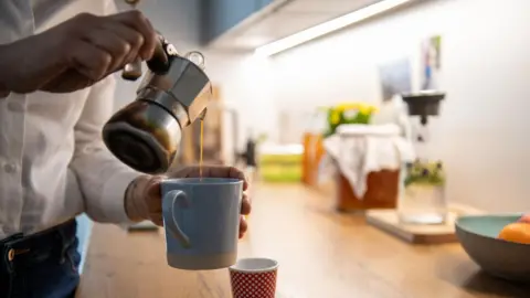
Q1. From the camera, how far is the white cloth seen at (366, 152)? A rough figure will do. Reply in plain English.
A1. Seen from the camera, the white cloth seen at (366, 152) lies at a depth of 223 cm.

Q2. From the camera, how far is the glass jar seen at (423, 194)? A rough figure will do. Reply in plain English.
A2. Seen from the camera, the glass jar seen at (423, 194) lies at a depth of 202 cm.

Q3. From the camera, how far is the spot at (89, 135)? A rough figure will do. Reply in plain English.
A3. Seen from the camera, the spot at (89, 135) lies at a depth of 180 cm.

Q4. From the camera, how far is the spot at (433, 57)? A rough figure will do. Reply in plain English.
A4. Seen from the camera, the spot at (433, 57) lies at a depth of 234 cm.

